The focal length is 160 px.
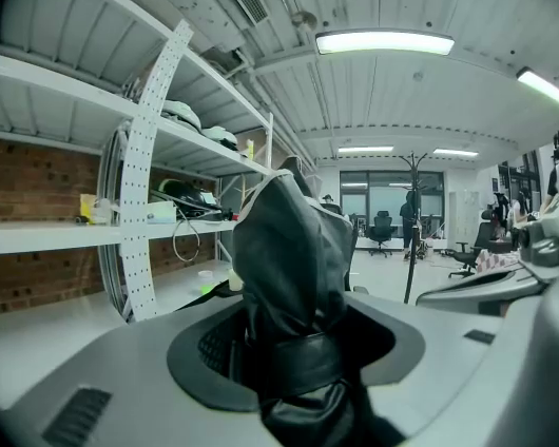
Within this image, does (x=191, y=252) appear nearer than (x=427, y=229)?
Yes

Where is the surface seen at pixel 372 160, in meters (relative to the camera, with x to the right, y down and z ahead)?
(2.806, -1.900, 4.143)

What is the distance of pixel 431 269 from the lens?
2378mm

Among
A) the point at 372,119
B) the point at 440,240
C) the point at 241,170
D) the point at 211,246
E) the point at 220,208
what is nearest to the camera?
the point at 220,208

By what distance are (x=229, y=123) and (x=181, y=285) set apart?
4.305 feet

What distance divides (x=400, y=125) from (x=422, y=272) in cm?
293.4

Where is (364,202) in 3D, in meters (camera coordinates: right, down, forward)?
(2.529, -0.605, 4.345)

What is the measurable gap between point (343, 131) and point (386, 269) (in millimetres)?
2939

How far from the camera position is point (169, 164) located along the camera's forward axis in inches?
41.34

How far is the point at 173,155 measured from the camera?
873mm

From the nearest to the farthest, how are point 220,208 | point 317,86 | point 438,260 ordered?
point 220,208 → point 317,86 → point 438,260

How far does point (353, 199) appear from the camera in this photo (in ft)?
14.664

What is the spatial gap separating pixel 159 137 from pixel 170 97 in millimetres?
521

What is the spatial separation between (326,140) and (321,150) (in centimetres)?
55.7

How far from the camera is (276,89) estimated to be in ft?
6.120

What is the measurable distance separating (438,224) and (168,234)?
6.177 meters

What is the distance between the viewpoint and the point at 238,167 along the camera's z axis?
118.4 centimetres

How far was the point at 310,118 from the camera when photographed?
2591 mm

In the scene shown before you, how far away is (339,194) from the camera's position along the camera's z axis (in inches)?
178.08

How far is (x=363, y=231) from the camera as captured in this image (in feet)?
14.381

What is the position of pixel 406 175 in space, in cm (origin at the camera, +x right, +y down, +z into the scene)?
(382.3, -143.7, 384.7)

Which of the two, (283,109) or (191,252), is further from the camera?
(283,109)

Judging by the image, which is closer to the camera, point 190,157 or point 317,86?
point 190,157
